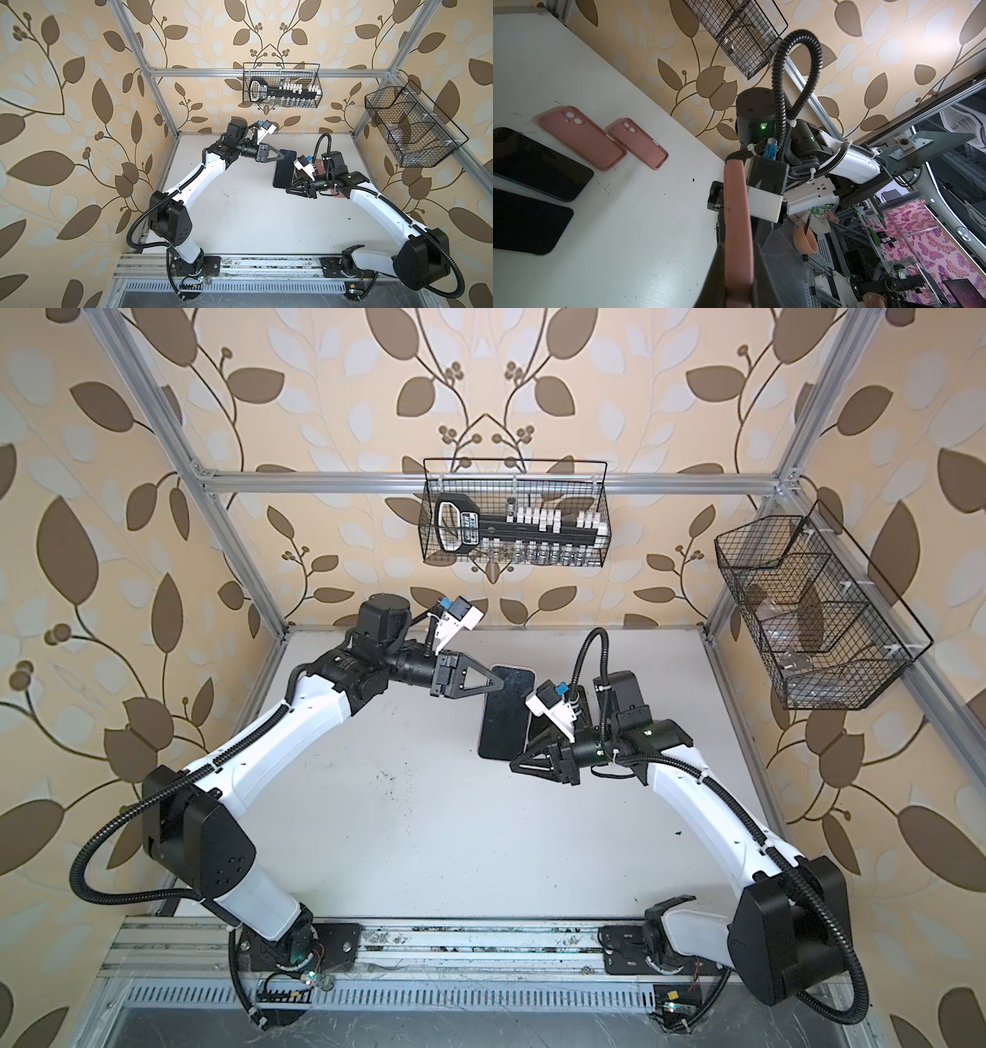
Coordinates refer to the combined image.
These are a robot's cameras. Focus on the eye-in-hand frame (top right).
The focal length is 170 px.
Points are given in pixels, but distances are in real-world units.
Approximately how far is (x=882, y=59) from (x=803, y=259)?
2.642ft

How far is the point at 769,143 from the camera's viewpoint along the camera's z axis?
0.542ft

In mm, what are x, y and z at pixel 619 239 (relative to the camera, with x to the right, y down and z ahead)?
(-234, 157, 337)

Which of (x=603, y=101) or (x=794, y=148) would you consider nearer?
(x=794, y=148)

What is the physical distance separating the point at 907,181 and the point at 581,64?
3.336ft

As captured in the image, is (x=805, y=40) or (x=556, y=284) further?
(x=556, y=284)

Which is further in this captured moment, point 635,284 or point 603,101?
point 603,101

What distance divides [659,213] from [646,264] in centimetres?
10.2

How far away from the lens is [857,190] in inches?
15.62

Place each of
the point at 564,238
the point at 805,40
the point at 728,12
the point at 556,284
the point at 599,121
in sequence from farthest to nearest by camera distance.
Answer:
the point at 728,12 → the point at 599,121 → the point at 564,238 → the point at 556,284 → the point at 805,40

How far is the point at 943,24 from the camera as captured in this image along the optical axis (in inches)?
18.80

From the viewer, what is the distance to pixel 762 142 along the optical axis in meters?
0.176

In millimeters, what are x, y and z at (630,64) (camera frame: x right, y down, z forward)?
(-382, -295, 603)

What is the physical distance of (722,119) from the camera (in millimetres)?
701

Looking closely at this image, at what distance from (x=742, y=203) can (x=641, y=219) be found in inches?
15.33

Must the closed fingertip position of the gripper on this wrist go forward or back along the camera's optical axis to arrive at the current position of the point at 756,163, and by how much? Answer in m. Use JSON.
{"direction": "forward", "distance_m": 0.049}

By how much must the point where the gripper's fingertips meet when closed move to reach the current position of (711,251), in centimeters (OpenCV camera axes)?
(-7.5, 20.0, 38.1)

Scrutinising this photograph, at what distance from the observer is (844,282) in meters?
0.899

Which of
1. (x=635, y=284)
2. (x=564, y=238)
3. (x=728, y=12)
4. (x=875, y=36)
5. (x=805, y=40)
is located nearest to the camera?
(x=805, y=40)

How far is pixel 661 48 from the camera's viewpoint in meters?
0.570

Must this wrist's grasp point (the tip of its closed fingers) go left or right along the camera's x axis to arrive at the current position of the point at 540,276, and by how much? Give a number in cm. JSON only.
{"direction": "left", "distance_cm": 28.6}

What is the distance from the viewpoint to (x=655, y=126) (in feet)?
1.798

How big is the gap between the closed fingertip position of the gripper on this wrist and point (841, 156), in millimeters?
264

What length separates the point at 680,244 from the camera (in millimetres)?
420

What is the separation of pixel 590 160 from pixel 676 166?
0.206 metres

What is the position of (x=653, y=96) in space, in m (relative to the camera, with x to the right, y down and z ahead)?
(-0.330, -0.208, 0.664)

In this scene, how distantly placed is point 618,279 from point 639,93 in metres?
0.488
